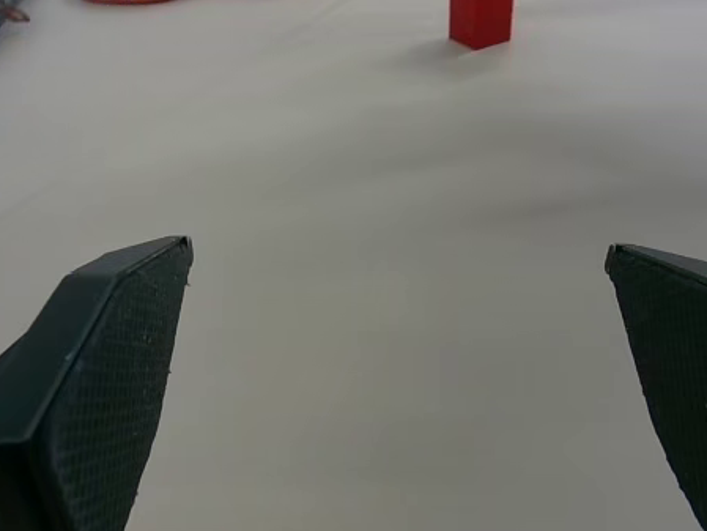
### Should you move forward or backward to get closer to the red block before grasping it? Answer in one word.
Forward

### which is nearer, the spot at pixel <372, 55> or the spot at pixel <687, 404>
The spot at pixel <687, 404>.

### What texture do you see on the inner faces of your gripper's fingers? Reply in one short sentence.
They have a fine grid-like texture.

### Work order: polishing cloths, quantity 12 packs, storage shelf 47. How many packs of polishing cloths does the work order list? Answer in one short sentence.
The work order lists 12 packs of polishing cloths.

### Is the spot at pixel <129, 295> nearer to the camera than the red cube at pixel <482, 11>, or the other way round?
The spot at pixel <129, 295>.

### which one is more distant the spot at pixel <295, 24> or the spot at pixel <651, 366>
The spot at pixel <295, 24>.

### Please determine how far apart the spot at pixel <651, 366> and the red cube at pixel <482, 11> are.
Approx. 14.0 inches.

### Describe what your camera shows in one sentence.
Two dark gripper fingers reach in from the sides over a mostly empty pale surface, with a red block and part of another red object at the top edge.

